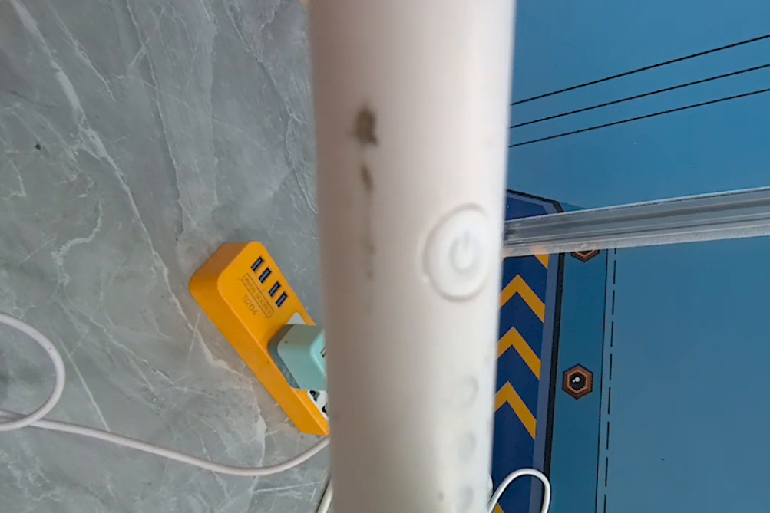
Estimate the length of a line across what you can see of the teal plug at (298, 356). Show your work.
Physical size ~ 4.4 cm
Endpoints: (297, 323), (299, 389)
Size in the image = sqrt((299 - 297)**2 + (389 - 323)**2) = 66 px
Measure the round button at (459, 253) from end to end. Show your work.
Physical size ~ 1.0 cm
Endpoints: (459, 208), (459, 299)
Size in the image = 299 - 208 = 91 px
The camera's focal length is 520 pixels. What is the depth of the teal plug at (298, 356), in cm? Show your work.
Distance from the camera = focal length * physical size / size in the image = 520 * 4.4 / 66 = 34.7 cm
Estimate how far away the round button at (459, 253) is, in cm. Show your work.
Distance from the camera = focal length * physical size / size in the image = 520 * 1.0 / 91 = 5.7 cm
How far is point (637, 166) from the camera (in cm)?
66.2
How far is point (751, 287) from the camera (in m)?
0.661
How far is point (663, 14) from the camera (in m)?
0.450
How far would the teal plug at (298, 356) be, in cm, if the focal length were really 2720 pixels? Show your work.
Distance from the camera = focal length * physical size / size in the image = 2720 * 4.4 / 66 = 181.3 cm
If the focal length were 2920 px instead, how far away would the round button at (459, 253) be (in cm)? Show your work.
Distance from the camera = focal length * physical size / size in the image = 2920 * 1.0 / 91 = 32.1 cm
